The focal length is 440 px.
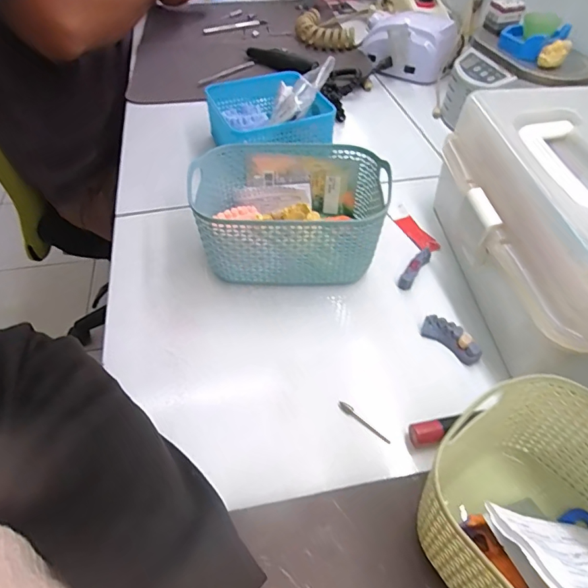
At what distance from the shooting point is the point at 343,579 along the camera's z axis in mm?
253

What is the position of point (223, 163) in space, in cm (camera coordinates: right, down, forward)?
(-6.8, -12.6, 42.8)

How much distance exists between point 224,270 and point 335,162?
152 millimetres

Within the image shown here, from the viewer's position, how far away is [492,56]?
0.559 m

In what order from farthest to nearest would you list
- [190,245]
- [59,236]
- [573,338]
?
1. [59,236]
2. [190,245]
3. [573,338]

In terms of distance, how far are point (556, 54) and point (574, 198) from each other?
306 mm

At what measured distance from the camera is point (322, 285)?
1.318ft

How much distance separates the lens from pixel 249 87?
1.866 feet

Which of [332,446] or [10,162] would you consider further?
[10,162]

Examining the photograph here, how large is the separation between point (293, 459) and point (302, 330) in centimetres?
11.2

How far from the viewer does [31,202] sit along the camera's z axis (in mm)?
916

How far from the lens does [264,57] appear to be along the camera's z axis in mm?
750

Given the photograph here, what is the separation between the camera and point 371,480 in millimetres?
289

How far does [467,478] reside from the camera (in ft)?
0.933

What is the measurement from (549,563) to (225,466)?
189 millimetres

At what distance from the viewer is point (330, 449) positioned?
0.304 m

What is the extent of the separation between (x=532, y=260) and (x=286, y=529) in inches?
9.59

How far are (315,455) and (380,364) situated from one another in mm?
98

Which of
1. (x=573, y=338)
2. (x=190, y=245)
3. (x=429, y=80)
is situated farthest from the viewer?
(x=429, y=80)

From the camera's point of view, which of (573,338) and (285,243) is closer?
(573,338)

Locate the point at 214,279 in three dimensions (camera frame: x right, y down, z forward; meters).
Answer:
(-0.075, -0.013, 0.418)

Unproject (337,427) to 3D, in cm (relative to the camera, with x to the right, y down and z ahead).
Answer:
(3.1, 9.6, 31.7)

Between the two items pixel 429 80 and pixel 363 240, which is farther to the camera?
pixel 429 80
